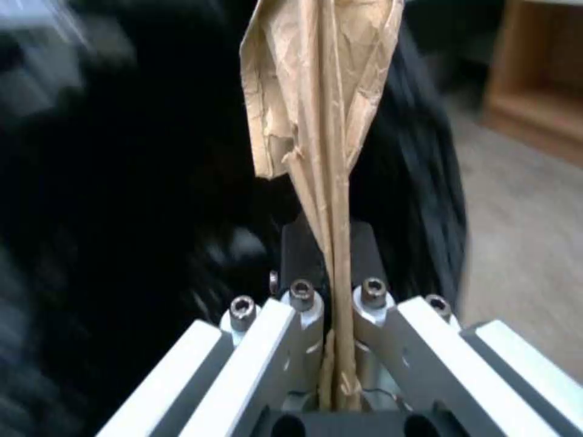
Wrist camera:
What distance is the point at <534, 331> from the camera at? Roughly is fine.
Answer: Around 45cm
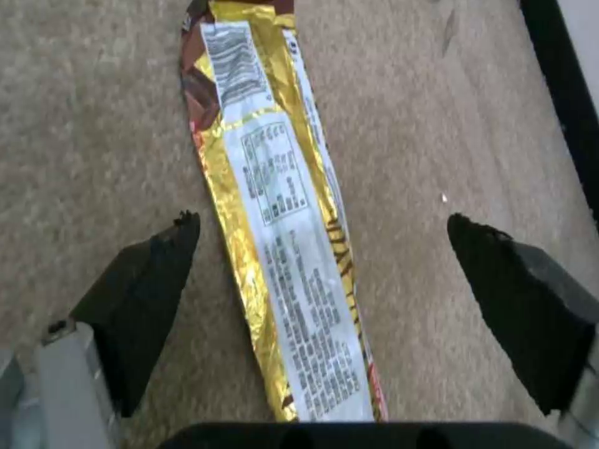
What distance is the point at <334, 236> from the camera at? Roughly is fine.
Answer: Around 14cm
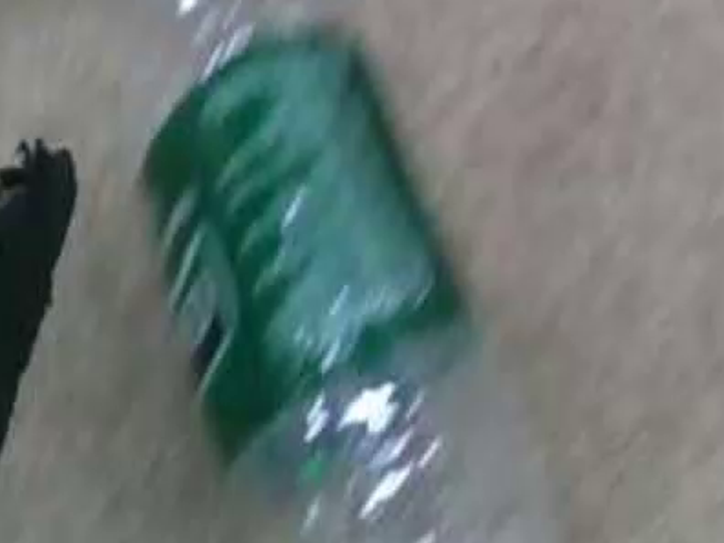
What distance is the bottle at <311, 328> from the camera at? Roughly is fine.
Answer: Around 16cm
